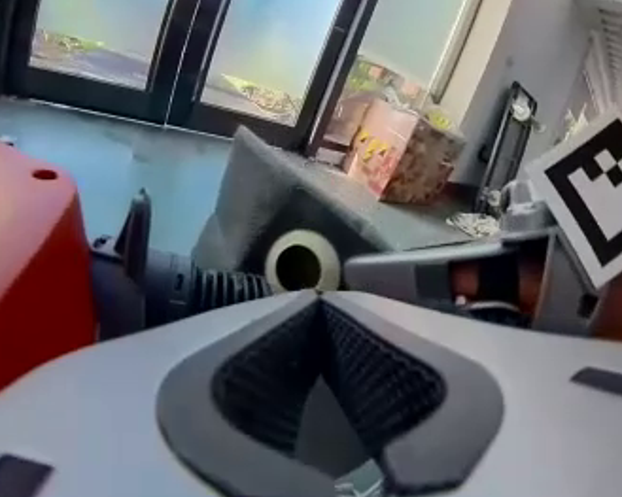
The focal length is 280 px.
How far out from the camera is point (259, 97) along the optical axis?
1.33 m

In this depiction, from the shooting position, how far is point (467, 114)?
183.8 centimetres

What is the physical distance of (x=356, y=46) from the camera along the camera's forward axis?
1298 millimetres

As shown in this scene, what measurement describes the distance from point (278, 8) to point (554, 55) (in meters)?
2.88

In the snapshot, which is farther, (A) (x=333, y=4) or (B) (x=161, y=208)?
(A) (x=333, y=4)

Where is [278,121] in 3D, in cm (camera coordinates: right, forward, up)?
(-18.2, 145.5, 68.4)

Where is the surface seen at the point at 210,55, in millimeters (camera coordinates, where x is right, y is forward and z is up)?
(-467, 1047, 836)

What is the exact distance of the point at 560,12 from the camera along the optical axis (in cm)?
154.6

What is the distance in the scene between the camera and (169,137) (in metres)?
1.11

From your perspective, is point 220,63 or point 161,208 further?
point 220,63

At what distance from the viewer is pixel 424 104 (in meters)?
1.84

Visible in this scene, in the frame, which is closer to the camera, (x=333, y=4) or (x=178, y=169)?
(x=178, y=169)

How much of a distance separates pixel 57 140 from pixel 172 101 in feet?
1.84

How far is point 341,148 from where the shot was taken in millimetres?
1720

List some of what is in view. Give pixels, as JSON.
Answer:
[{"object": "inlet", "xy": [195, 290]}]

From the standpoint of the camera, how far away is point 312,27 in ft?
3.87

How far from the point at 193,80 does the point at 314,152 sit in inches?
31.20

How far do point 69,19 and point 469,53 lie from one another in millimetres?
2514
